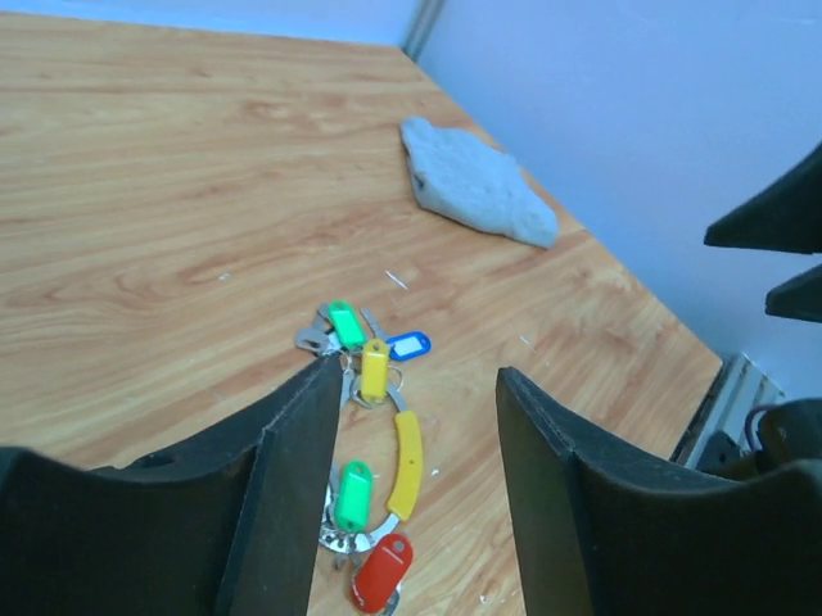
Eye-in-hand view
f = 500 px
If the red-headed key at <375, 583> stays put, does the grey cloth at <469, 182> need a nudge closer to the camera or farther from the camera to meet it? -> closer
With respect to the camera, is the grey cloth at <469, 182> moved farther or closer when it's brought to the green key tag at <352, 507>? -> closer
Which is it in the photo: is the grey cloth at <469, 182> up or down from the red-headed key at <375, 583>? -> up
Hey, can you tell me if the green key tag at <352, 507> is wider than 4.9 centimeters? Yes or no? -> no
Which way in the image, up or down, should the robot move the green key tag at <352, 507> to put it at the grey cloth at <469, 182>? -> up
